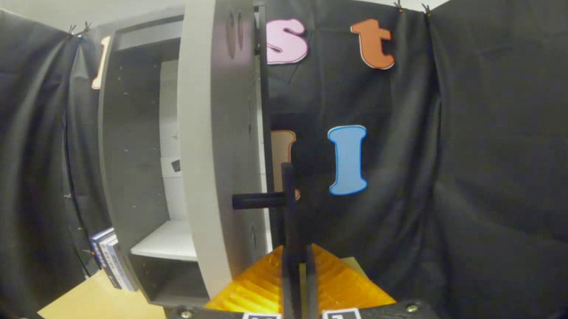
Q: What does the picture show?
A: A gripper with orange fingers is near the open door of a grey cabinet, with colorful letter cutouts on black curtains behind it.
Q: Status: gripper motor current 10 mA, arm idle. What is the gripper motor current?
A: 10 mA
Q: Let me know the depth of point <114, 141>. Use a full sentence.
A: The camera is separated from point <114, 141> by 22.8 cm.
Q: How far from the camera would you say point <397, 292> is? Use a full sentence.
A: Along the camera's viewing axis, point <397, 292> is 49.1 cm out.
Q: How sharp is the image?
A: Slightly soft and grainy.
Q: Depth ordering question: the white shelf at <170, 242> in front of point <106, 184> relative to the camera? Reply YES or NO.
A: NO
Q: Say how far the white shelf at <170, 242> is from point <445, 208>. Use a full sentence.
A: In the real scene, the white shelf at <170, 242> and point <445, 208> are separated by 51.3 cm, point to point.
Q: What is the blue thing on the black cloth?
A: It is a blue cutout shaped like a capital letter I.
